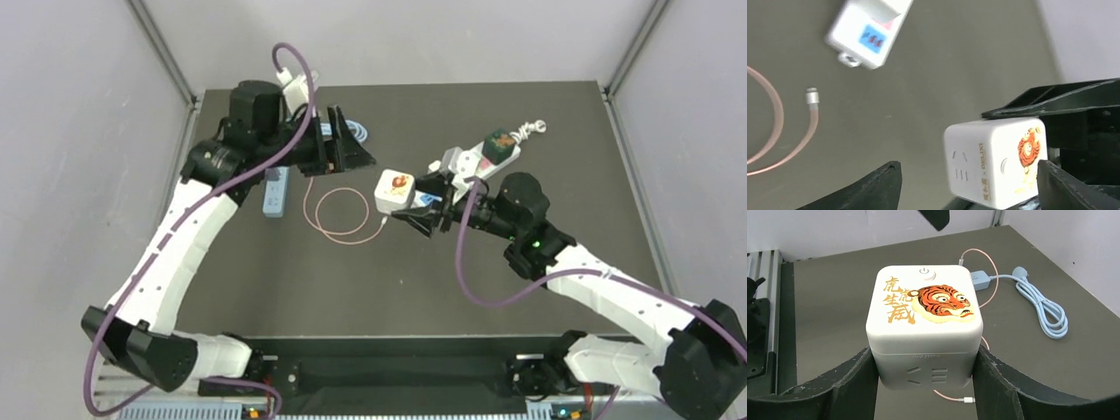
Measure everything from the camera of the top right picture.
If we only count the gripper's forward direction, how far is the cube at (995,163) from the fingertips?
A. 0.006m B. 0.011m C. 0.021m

C

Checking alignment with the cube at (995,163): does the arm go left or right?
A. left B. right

B

